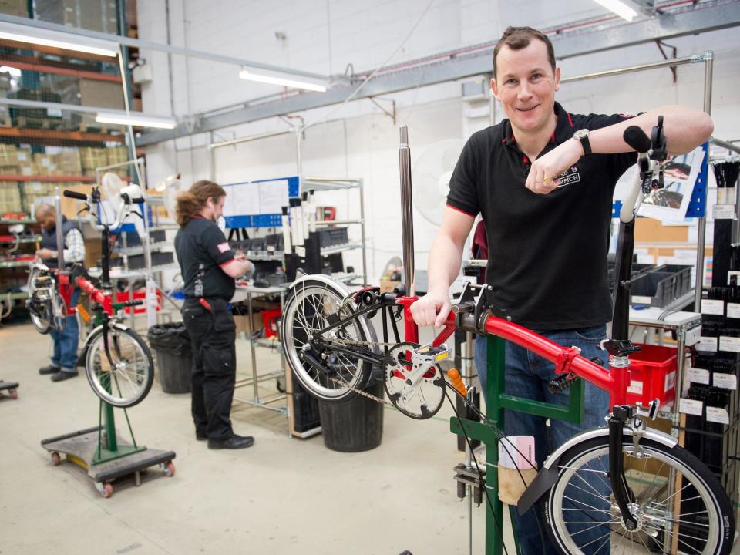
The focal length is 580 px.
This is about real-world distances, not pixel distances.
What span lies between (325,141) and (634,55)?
3934 millimetres

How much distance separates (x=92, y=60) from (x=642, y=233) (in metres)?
8.46

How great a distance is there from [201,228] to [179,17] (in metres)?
7.65

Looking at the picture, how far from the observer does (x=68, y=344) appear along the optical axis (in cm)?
545

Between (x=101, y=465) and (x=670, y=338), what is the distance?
4.31 m

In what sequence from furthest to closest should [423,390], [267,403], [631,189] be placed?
1. [267,403]
2. [423,390]
3. [631,189]

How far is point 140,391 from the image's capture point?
314 cm

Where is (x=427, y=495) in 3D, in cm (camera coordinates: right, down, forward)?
(29, 111, 296)

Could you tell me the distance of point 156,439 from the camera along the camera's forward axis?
12.6ft

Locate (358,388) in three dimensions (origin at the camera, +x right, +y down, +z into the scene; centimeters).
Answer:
(-4, 36, 188)

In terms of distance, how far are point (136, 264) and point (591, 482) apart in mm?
6595

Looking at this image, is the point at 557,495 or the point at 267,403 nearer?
the point at 557,495

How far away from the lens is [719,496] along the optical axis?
113 centimetres

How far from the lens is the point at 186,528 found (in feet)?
9.00

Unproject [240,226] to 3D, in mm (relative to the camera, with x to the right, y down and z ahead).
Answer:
(-1097, -435, 4941)

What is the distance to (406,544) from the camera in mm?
2520

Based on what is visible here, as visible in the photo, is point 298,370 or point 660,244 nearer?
point 298,370

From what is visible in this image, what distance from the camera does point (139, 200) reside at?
3213 millimetres

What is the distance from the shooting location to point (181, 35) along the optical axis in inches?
381

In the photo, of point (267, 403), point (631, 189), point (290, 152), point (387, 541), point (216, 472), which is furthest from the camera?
point (290, 152)

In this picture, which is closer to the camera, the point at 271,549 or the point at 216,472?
the point at 271,549

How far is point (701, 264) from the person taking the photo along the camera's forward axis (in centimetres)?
251

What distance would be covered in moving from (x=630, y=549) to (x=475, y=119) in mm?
4649
